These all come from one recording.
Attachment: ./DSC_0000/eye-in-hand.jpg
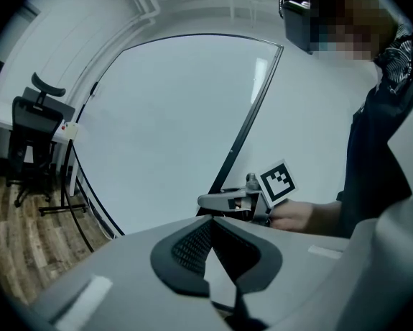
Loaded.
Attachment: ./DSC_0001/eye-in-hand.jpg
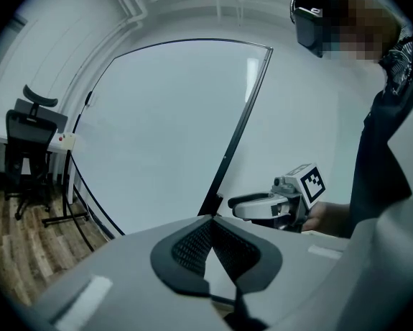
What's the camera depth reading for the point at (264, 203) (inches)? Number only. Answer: 6.8
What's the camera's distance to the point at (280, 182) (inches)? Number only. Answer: 8.2
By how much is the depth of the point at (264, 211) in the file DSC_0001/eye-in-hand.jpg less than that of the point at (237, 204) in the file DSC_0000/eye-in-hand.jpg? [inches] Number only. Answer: 1.1
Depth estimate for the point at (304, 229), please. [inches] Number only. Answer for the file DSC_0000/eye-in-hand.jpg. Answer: 6.3
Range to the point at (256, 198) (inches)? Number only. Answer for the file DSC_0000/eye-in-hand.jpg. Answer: 7.2
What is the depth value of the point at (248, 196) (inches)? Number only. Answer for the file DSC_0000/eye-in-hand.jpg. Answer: 7.6
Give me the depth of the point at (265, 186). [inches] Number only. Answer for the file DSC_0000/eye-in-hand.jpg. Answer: 6.6
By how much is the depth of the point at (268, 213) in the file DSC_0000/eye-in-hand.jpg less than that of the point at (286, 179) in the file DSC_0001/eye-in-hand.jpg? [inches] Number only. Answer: 1.0
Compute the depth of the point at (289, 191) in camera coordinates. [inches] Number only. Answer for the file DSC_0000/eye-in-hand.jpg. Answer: 6.3
